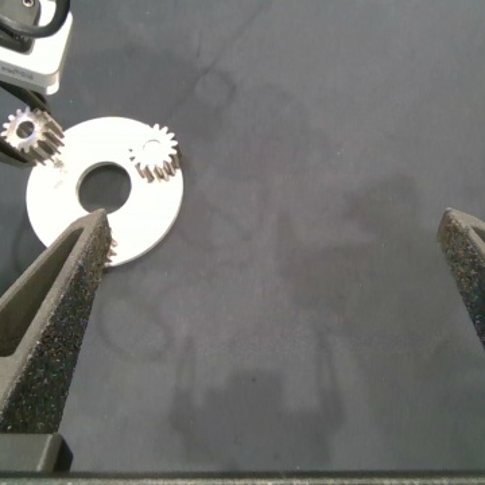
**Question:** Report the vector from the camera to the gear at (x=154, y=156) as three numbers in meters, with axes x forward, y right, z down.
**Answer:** (0.370, -0.067, -0.073)

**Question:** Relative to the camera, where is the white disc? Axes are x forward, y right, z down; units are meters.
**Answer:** (0.396, -0.121, -0.094)

